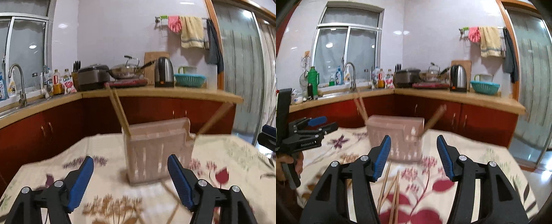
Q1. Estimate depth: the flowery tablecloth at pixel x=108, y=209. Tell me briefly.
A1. I'd say 21 cm.

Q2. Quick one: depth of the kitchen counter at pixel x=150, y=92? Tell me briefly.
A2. Looks like 75 cm.

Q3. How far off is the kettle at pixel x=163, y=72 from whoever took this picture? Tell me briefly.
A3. That's 85 cm.

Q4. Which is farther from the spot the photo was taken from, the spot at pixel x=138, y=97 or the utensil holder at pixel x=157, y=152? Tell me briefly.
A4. It would be the spot at pixel x=138, y=97.

